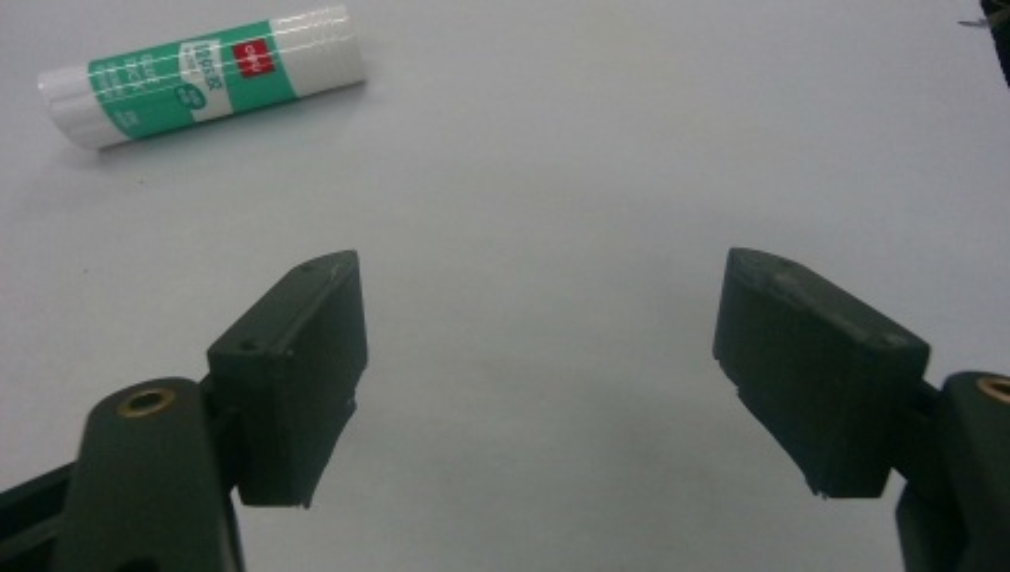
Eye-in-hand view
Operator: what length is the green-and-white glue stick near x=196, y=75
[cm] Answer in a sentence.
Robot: The object referred to as the green-and-white glue stick near x=196, y=75 is roughly 9.6 centimeters long.
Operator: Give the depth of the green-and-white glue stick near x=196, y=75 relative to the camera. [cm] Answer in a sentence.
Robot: Measured from the camera, the green-and-white glue stick near x=196, y=75 is 16.2 centimeters away.
